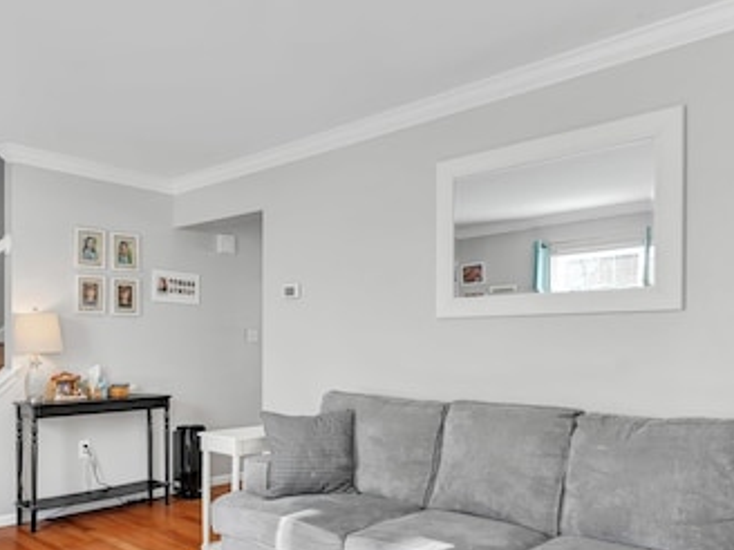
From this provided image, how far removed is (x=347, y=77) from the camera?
3.26m

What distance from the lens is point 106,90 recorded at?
3.27m

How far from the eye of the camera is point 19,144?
409 cm

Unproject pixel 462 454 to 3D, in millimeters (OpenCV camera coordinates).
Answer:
(396, 781, 2913)

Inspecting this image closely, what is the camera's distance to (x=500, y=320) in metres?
3.29

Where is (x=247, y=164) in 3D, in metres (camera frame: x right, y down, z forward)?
(-0.82, -0.72, 4.52)

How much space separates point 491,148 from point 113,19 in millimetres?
1786

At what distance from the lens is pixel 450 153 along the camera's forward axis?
3530 mm

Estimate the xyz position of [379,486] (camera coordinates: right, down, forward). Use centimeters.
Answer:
(5, 98, 306)

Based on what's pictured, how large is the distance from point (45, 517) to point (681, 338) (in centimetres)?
378

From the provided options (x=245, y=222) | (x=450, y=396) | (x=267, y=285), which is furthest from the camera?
(x=245, y=222)

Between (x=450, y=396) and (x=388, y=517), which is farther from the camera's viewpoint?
(x=450, y=396)

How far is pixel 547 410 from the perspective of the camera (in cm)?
289

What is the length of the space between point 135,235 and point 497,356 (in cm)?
286

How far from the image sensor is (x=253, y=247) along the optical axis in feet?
18.7

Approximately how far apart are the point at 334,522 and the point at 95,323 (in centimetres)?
269

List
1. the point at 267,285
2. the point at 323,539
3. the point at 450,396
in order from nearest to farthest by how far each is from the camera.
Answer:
the point at 323,539 < the point at 450,396 < the point at 267,285

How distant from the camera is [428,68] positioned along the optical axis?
10.5 ft

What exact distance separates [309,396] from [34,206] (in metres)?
2.21

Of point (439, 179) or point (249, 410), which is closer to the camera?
point (439, 179)

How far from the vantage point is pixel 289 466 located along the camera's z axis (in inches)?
118

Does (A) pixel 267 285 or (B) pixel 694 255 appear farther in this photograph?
(A) pixel 267 285

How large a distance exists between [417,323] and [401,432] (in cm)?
66
